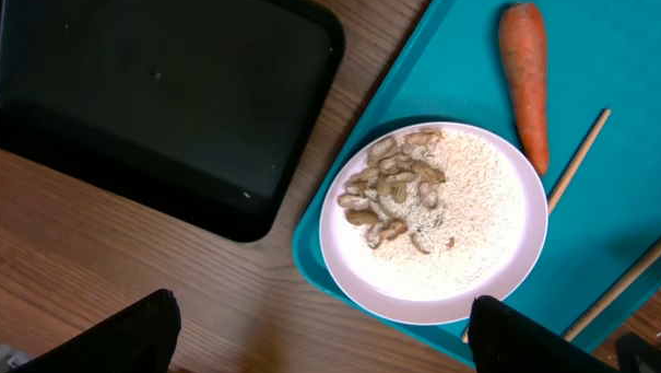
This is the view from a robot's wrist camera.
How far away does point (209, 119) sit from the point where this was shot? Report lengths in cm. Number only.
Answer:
29.0
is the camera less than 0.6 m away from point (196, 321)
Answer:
yes
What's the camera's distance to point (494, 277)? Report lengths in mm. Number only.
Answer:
320
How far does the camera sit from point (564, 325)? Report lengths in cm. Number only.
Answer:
34.7
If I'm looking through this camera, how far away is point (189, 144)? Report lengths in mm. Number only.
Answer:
299
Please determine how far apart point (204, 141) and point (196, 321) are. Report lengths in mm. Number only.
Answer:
193
